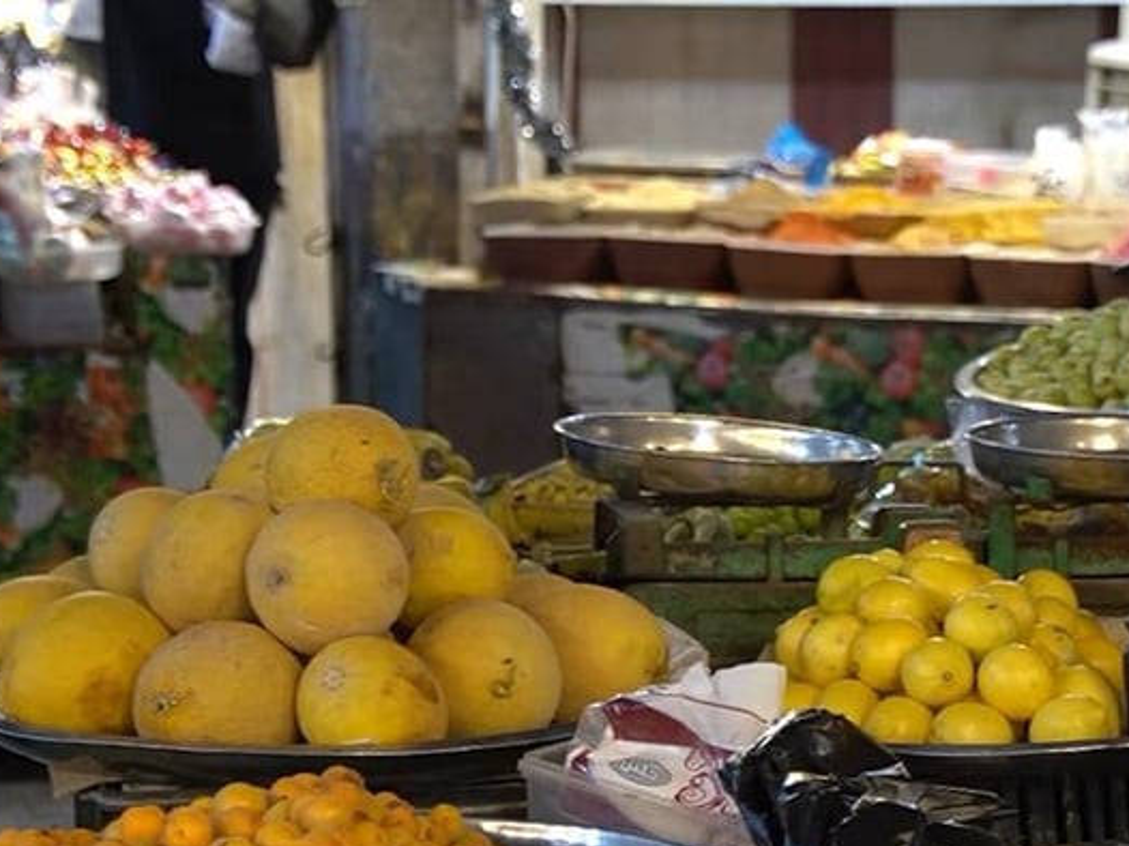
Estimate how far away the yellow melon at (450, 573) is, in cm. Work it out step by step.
Endpoints: (414, 509), (414, 627)
Actual size ≈ 13.4 cm
Size in pixels = 627 − 509 = 118 px
Focal length ≈ 2890 px
Depth = focal length × actual size ÷ size in pixels = 2890 × 13.4 ÷ 118 = 328.2 cm
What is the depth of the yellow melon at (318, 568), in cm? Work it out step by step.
Endpoints: (245, 575), (410, 575)
Actual size ≈ 17.5 cm
Size in pixels = 410 − 245 = 165 px
Depth = focal length × actual size ÷ size in pixels = 2890 × 17.5 ÷ 165 = 306.5 cm
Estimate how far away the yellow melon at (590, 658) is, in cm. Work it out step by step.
Endpoints: (524, 583), (577, 718)
Actual size ≈ 16.5 cm
Size in pixels = √((577 − 524)² + (718 − 583)²) = 145 px
Depth = focal length × actual size ÷ size in pixels = 2890 × 16.5 ÷ 145 = 328.9 cm
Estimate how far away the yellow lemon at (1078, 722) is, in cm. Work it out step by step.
Endpoints: (1027, 729), (1118, 724)
Actual size ≈ 9.8 cm
Size in pixels = √((1118 − 1027)² + (729 − 724)²) = 91 px
Depth = focal length × actual size ÷ size in pixels = 2890 × 9.8 ÷ 91 = 311.2 cm
